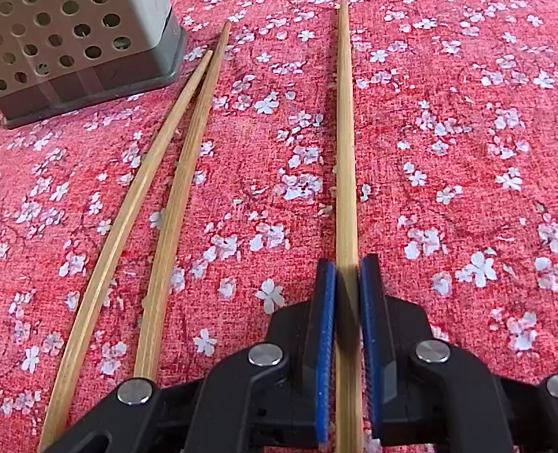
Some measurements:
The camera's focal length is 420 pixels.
Compared with the spot at (422, 143), is the spot at (459, 242) farther from the camera?
a. Yes
b. No
b. No
Does the spot at (312, 372) lie farther from the camera than the spot at (166, 283)?
a. No
b. Yes
a. No
What depth does the camera see the spot at (166, 262) at?
a. 3.4 cm
b. 14.5 cm
c. 7.0 cm
b. 14.5 cm
How far back from the lens is the spot at (119, 313)?
a. 27.9 cm
b. 14.2 cm
b. 14.2 cm
Determine whether the spot at (243, 327) is positioned at a distance of less than 5.4 cm from the camera.
a. Yes
b. No
b. No
Find the real distance, not the image one, between the spot at (422, 143) and the spot at (119, 313).
a. 12.9 cm
b. 21.0 cm
a. 12.9 cm
What's the distance between the spot at (166, 283) and the spot at (166, 262)?
0.8 cm
Tell me the distance between the spot at (312, 372) and the spot at (243, 327).
a. 24.3 cm
b. 5.9 cm
c. 12.0 cm
b. 5.9 cm
